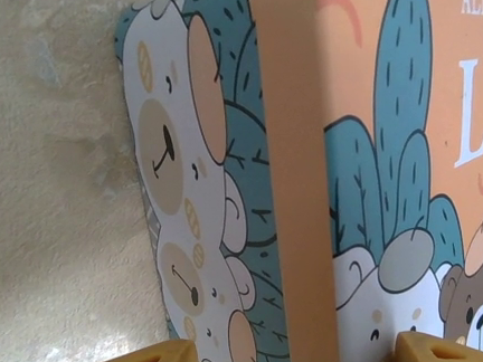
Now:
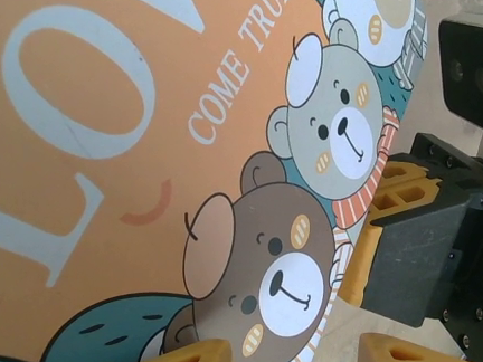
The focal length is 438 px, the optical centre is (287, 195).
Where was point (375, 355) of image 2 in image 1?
on the gripper
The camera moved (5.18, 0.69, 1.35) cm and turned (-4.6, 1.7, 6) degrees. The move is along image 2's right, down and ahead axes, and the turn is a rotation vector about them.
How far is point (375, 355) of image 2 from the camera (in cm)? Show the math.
Same point in image 1: it moves with the camera, so can't triangulate
Depth ≈ 7.9 cm
